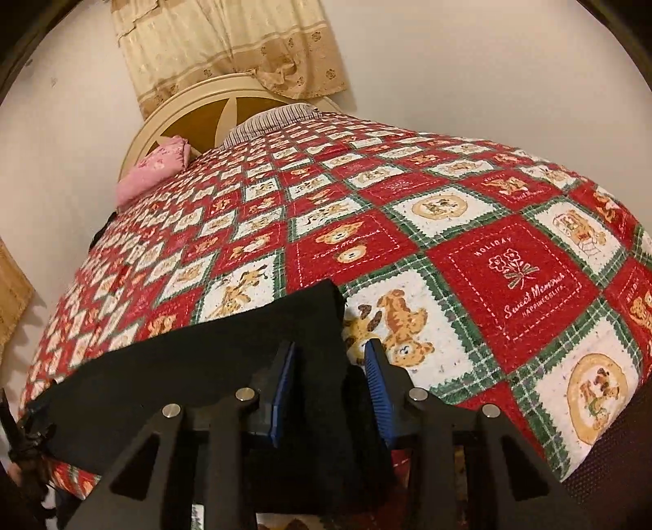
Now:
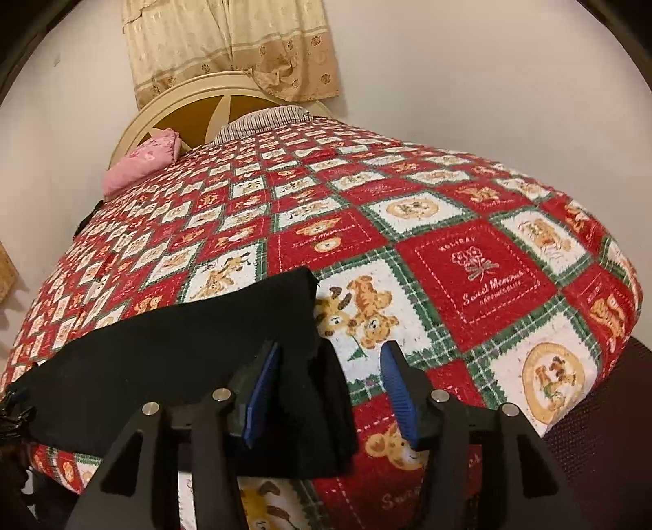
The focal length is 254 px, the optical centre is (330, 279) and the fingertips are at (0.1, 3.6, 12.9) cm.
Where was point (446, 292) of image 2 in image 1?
[485, 305]
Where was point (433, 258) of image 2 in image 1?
[469, 265]
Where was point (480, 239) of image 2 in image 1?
[516, 239]
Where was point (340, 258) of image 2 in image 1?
[367, 270]
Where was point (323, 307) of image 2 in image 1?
[352, 329]
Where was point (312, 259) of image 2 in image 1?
[336, 271]
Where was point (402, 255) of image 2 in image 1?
[435, 264]
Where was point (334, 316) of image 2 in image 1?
[365, 341]
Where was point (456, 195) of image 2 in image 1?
[483, 188]
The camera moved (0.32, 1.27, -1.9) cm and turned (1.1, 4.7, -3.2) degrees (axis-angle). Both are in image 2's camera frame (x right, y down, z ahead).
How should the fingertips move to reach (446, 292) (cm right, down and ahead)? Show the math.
Same point in image 1: (485, 305)
Lens distortion: too large to triangulate
Depth ~ 14.5 cm
Right of the camera ~ 7.1 cm
Down from the camera ~ 0.8 cm
From the fingertips = (right, down, depth) - fingertips = (7.1, 0.8, 14.5) - (0.1, 3.6, 12.9) = (7.0, -2.8, 1.6) cm
Would closing now pinch that exact spot? no
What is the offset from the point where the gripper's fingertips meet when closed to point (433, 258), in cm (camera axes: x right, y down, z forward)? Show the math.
Same point in image 1: (469, 265)
Lens distortion: large, but it mostly cancels out here
Corrected for the turn = (469, 265) rotated by (-1.1, -4.7, 3.2) degrees = (443, 277)
Disparity in y = 277 - 258 = 19 px
Pixels from centre = 277 - 279 = -2 px
Depth = (focal length * move down - pixels from centre * move ahead) / disparity = (254 * 1.27 - (-2) * (-1.9)) / 19 = (322.58 - 3.8) / 19 = 318.78 / 19 = 16.8 cm
Right of the camera ~ 7.3 cm
Down from the camera ~ -1.5 cm
From the fingertips = (right, down, depth) - fingertips = (7.3, -1.5, 16.8) - (0.1, 3.6, 12.9) = (7.2, -5.1, 3.9) cm
Would closing now pinch that exact spot? no
